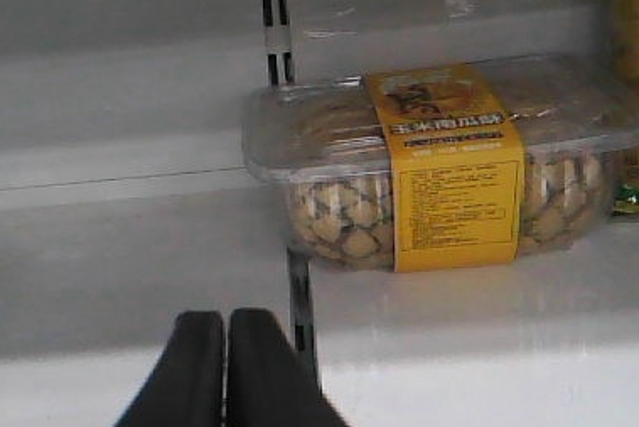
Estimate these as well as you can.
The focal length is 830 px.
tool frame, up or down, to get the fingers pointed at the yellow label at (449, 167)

down

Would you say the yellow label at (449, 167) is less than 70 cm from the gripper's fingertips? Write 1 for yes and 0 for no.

1

